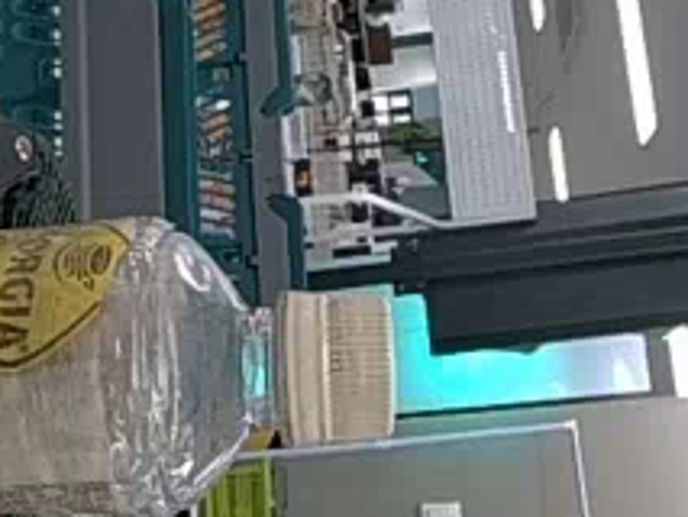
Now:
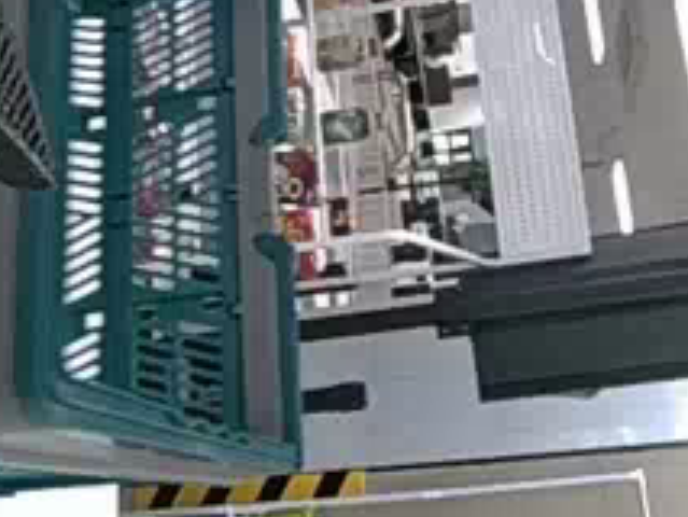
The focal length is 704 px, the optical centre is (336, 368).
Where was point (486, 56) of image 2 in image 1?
[440, 25]
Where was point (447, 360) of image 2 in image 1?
[400, 316]
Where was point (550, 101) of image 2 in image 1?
[500, 71]
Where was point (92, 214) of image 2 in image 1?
hidden
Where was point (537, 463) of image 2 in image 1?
[480, 415]
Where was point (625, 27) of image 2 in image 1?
out of view
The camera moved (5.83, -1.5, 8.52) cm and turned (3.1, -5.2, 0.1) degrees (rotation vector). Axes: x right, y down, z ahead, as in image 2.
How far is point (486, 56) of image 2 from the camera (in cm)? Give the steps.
Same point in image 1: (440, 25)
Lens distortion: small
Without the rotation = (440, 25) rotated by (-3.1, 5.2, -0.1) degrees = (502, 65)
Disparity in x = 502 - 486 = 16 px
Pixels from centre = 502 - 336 = 166 px
Depth = (focal length * move right - pixels from centre * move ahead) / disparity = (704 * 5.83 - 166 * 8.52) / 16 = (4104.32 - 1414.32) / 16 = 2690 / 16 = 168.1 cm
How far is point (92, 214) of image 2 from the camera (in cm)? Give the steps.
Same point in image 1: hidden, so can't triangulate
Depth by eye ~ 56.5 cm
